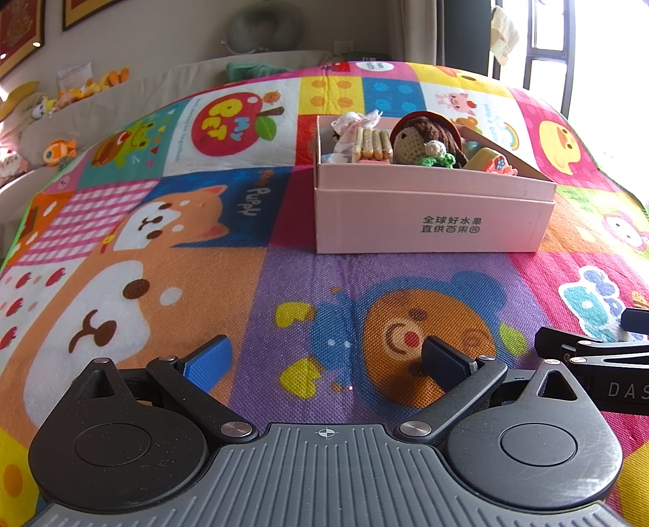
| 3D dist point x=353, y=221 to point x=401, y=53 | 84.4 cm. |
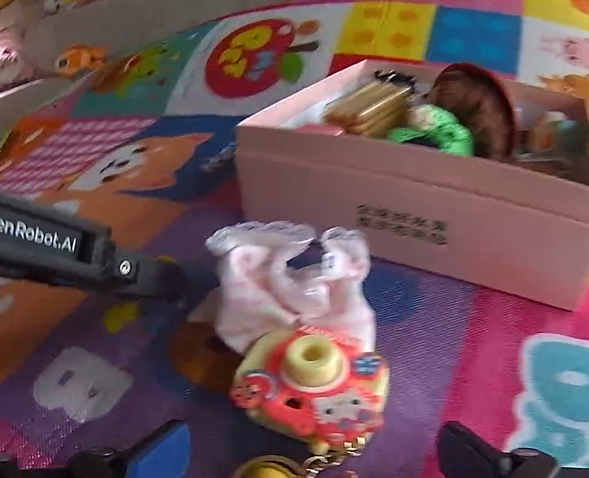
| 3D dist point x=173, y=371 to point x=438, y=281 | 14.1 cm. |
